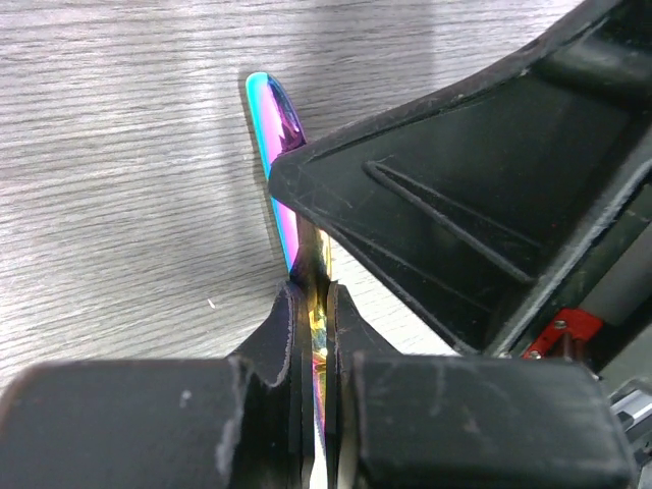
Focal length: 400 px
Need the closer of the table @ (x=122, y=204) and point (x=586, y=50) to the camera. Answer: Point (x=586, y=50).
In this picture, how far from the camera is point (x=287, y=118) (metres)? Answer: Approx. 0.126 m.
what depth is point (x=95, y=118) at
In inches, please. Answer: Approx. 4.3 in.
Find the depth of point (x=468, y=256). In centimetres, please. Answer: Approx. 9.6 cm.
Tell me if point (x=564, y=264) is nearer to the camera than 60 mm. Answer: Nope.
